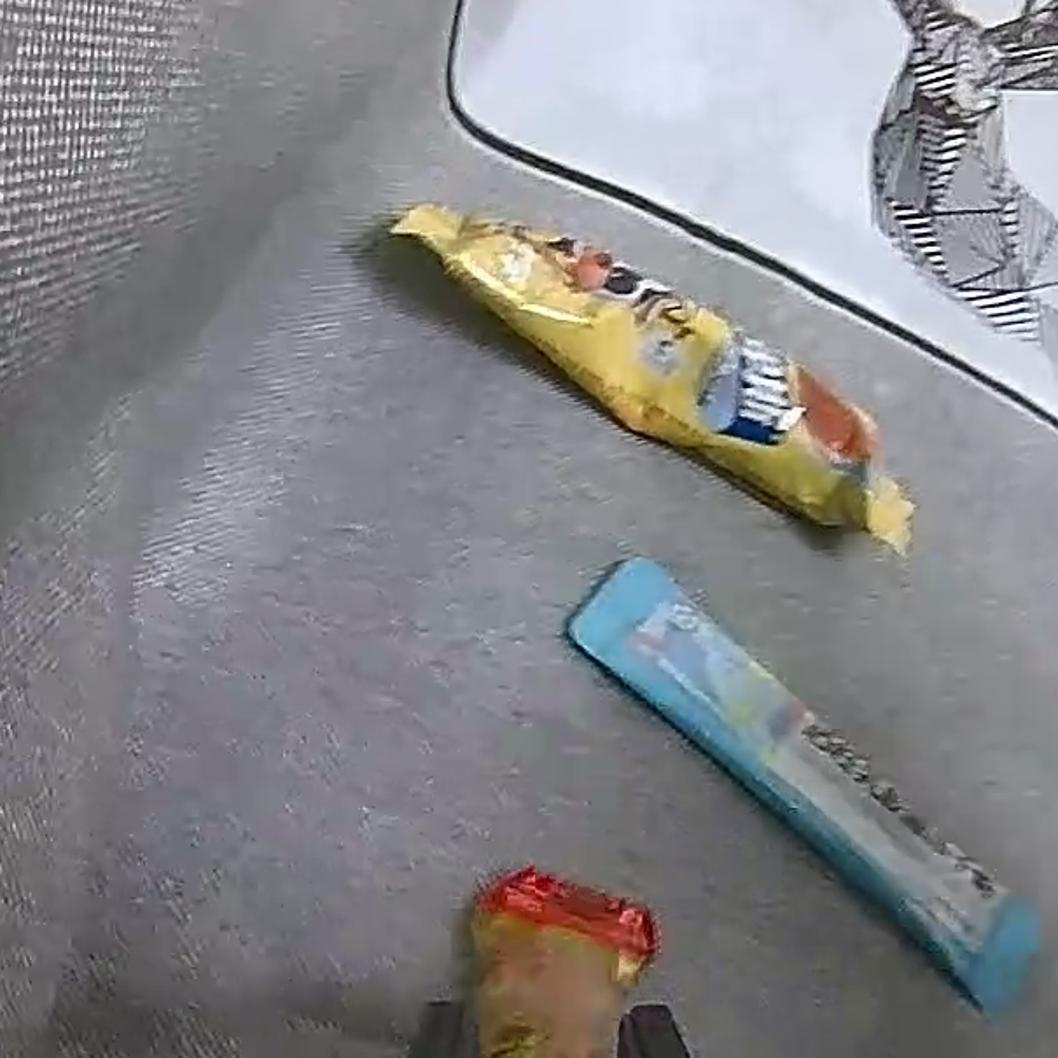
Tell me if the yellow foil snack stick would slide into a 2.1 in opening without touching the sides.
Yes
